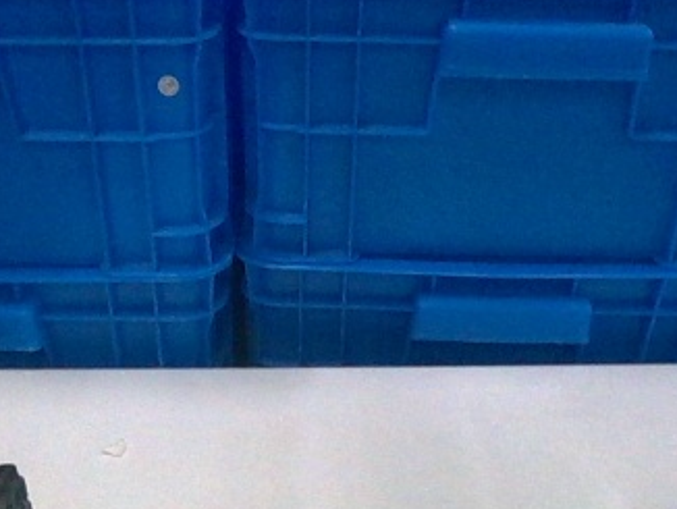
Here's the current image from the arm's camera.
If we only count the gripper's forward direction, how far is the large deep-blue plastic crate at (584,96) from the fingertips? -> The large deep-blue plastic crate at (584,96) is 36.7 cm ahead.
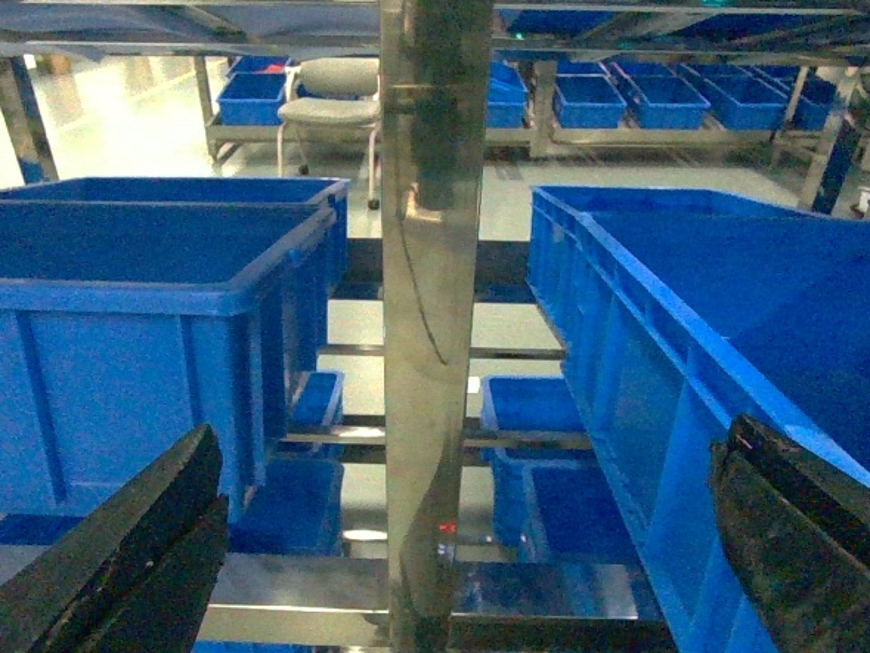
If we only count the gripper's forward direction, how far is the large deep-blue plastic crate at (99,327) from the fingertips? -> The large deep-blue plastic crate at (99,327) is 23.4 cm ahead.
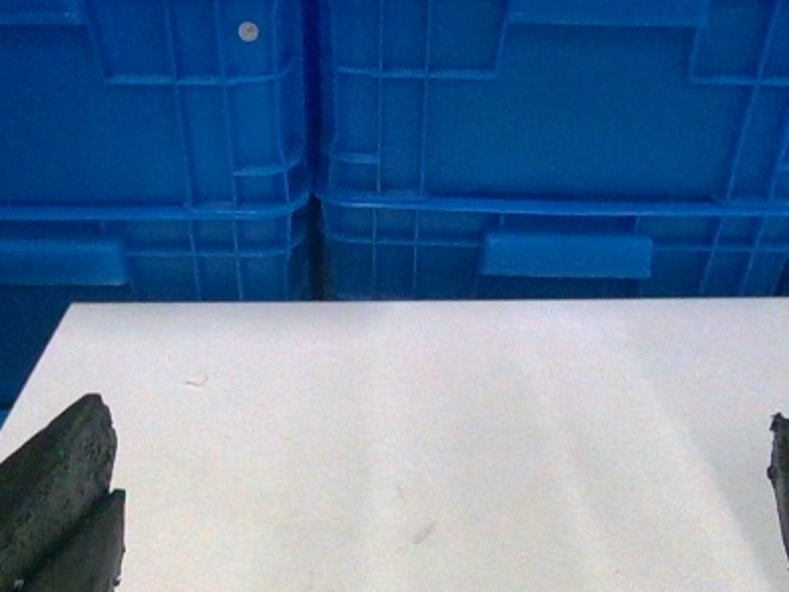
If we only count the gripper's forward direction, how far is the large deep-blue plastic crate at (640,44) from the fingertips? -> The large deep-blue plastic crate at (640,44) is 36.8 cm ahead.
